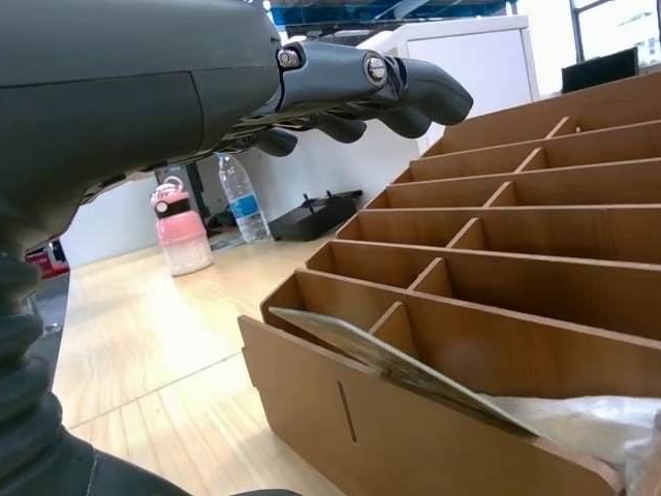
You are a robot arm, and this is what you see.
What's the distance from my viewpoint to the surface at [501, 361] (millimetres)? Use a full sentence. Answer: The surface at [501, 361] appears at a camera distance of 140 millimetres.
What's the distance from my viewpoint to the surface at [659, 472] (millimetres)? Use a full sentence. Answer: The surface at [659, 472] appears at a camera distance of 78 millimetres.
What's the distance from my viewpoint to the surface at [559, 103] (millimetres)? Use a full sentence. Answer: The surface at [559, 103] appears at a camera distance of 216 millimetres.
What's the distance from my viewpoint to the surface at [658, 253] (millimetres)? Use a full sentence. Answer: The surface at [658, 253] appears at a camera distance of 134 millimetres.
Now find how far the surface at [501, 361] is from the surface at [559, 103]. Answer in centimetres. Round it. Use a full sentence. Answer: The vector from the surface at [559, 103] to the surface at [501, 361] has a length of 14 centimetres.
